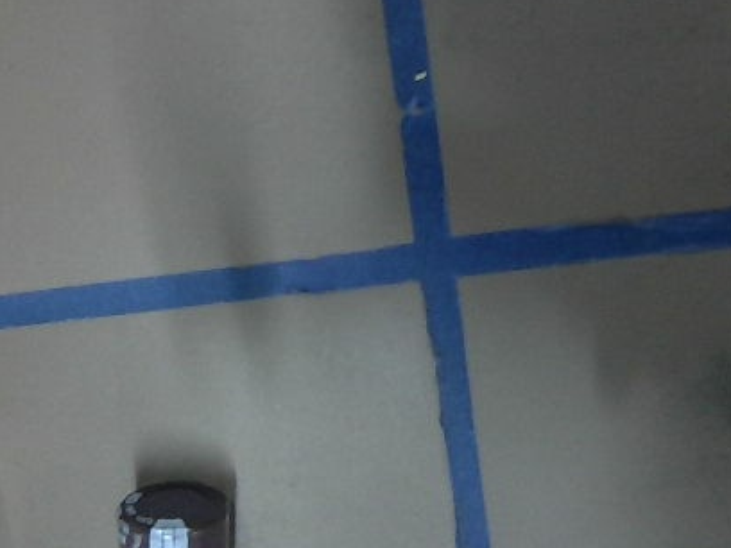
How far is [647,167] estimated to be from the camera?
0.214m

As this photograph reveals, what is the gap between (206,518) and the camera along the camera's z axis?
0.224m

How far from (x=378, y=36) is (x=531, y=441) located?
117 mm

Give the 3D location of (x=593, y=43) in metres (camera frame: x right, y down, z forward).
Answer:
(0.058, -0.058, 0.210)

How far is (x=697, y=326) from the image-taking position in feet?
0.722

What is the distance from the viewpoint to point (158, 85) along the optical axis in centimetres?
22.2

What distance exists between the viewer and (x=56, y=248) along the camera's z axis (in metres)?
0.233

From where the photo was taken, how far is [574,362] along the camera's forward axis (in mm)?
225

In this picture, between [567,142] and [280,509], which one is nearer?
[567,142]

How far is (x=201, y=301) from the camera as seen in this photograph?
232mm

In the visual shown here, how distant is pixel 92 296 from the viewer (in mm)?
235

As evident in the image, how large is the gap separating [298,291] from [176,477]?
6.8 cm

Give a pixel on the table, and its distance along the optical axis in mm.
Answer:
(126, 77), 223 mm

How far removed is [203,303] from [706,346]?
0.137 m

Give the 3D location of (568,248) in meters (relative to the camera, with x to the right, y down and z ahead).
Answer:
(0.054, -0.007, 0.220)

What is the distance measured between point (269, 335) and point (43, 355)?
67 millimetres
